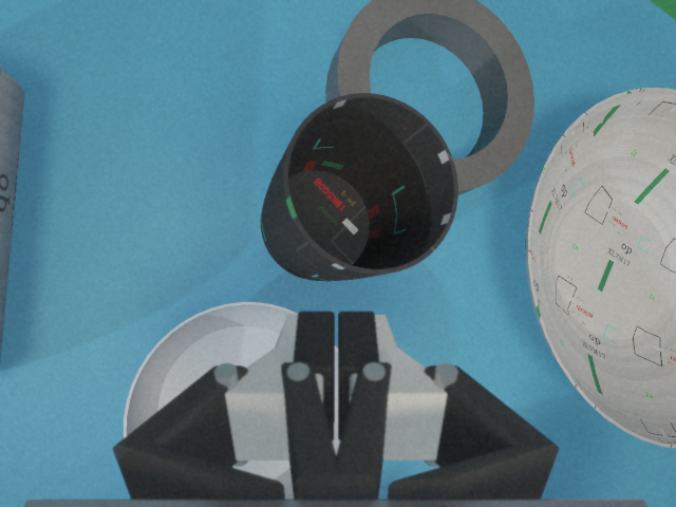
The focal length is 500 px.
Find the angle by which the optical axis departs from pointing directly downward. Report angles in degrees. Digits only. 17
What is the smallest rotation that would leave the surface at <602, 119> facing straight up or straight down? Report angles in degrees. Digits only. 49
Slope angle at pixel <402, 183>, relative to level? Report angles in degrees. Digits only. 89
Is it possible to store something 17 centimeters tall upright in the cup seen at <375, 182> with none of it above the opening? No
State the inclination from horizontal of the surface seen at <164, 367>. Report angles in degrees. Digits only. 58
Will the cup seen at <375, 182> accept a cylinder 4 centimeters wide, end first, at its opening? Yes
